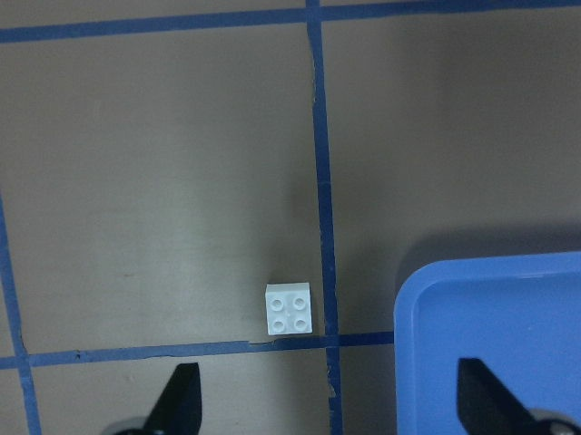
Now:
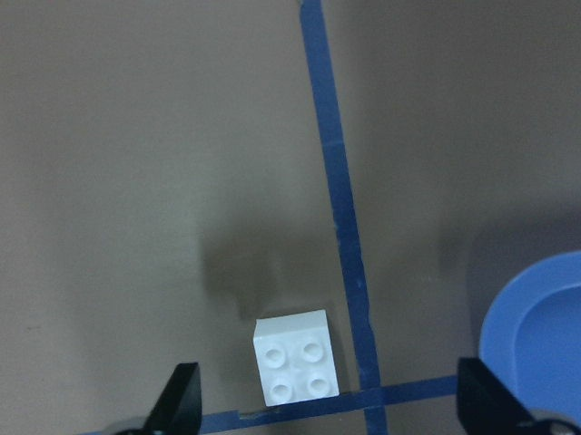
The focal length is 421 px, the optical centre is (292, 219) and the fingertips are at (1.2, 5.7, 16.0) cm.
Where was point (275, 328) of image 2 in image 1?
[278, 289]
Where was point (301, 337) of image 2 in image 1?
[293, 295]
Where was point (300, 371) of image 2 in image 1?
[290, 315]
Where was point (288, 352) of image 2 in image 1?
[285, 302]
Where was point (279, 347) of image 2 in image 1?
[280, 299]
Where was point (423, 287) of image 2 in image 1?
[369, 274]
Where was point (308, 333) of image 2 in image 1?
[297, 293]
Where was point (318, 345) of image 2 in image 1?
[303, 300]
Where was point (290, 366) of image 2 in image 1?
[285, 311]
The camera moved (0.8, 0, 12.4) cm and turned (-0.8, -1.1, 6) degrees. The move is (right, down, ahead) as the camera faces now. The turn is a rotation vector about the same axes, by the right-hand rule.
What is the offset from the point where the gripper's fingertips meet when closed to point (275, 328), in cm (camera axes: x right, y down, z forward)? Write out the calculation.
Match in image 1: (278, 289)
Lens distortion: small
Corrected for the turn = (278, 289) rotated by (0.8, 1.1, -6) degrees = (293, 284)
Parallax in y = 284 − 328 = -44 px
Pixels from centre = 284 − 219 = 65 px
Depth = (focal length × move down − pixels from centre × move ahead) ÷ parallax = (421 × 0 − 65 × 12.4) ÷ (-44) = (0 − 806) ÷ (-44) = -806 ÷ (-44) = 18.3 cm
Right of the camera = (x − centre x) × depth ÷ focal length = (275 − 292) × 18.3 ÷ 421 = -0.7 cm
Down from the camera = (y − centre y) × depth ÷ focal length = (328 − 219) × 18.3 ÷ 421 = 4.7 cm
From the fingertips = (right, down, depth) − fingertips = (-0.7, 4.7, 18.3) − (1.2, 5.7, 16.0) = (-1.9, -1.0, 2.3) cm
Between the fingers? no
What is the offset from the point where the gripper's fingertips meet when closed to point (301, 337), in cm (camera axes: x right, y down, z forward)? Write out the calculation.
Match in image 1: (293, 295)
Lens distortion: small
Corrected for the turn = (293, 295) rotated by (0.8, 1.1, -6) degrees = (309, 288)
Parallax in y = 288 − 337 = -49 px
Pixels from centre = 288 − 219 = 69 px
Depth = (focal length × move down − pixels from centre × move ahead) ÷ parallax = (421 × 0 − 69 × 12.4) ÷ (-49) = (0 − 855.6) ÷ (-49) = -855.6 ÷ (-49) = 17.5 cm
Right of the camera = (x − centre x) × depth ÷ focal length = (301 − 292) × 17.5 ÷ 421 = 0.4 cm
Down from the camera = (y − centre y) × depth ÷ focal length = (337 − 219) × 17.5 ÷ 421 = 4.9 cm
From the fingertips = (right, down, depth) − fingertips = (0.4, 4.9, 17.5) − (1.2, 5.7, 16.0) = (-0.8, -0.8, 1.5) cm
Between the fingers? no
